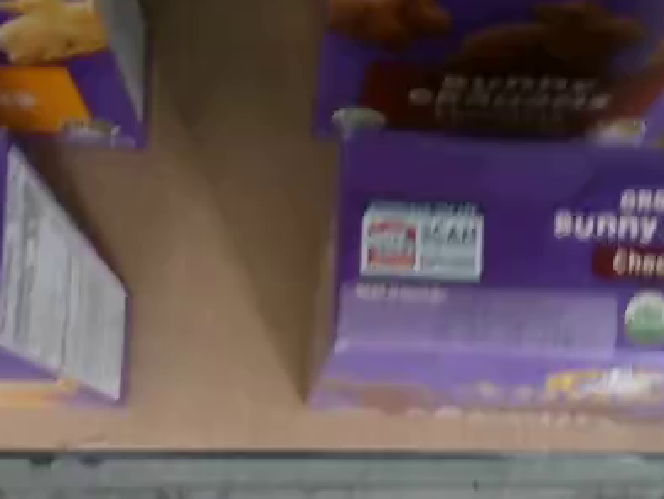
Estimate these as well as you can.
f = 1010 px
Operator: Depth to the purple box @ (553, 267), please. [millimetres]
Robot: 210 millimetres
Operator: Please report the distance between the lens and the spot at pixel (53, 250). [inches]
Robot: 10.2 inches
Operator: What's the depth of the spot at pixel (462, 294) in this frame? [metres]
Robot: 0.208 metres
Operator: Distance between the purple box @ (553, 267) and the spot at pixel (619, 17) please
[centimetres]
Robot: 13.0 centimetres
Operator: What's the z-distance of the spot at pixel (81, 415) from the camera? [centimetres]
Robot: 39.4 centimetres
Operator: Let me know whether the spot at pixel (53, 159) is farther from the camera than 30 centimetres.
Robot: yes
